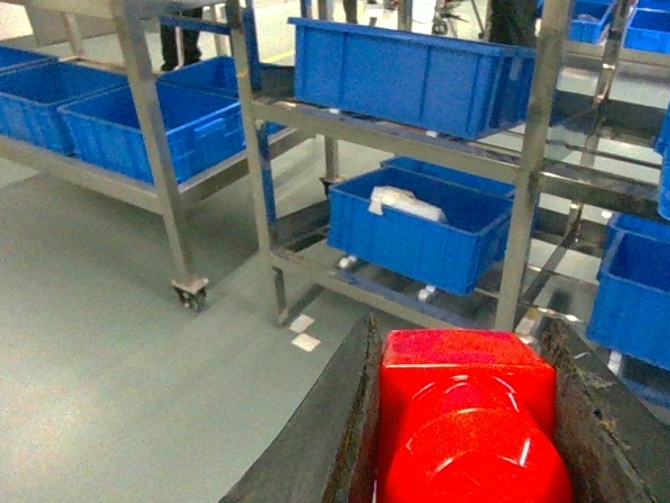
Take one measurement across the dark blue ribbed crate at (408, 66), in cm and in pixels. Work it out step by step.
Physical size ≈ 17.6 cm
Opposite edges: (401, 123), (413, 33)
Size in the image = √((413 − 401)² + (123 − 33)²) = 91 px
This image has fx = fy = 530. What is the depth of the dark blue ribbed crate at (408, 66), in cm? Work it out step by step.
Distance from the camera = focal length × physical size ÷ size in the image = 530 × 17.6 ÷ 91 = 102.5 cm
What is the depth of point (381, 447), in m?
0.084
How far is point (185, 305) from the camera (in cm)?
163.6
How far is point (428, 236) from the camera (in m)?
1.264
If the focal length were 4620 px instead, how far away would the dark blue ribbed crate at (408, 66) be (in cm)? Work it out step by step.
Distance from the camera = focal length × physical size ÷ size in the image = 4620 × 17.6 ÷ 91 = 893.5 cm
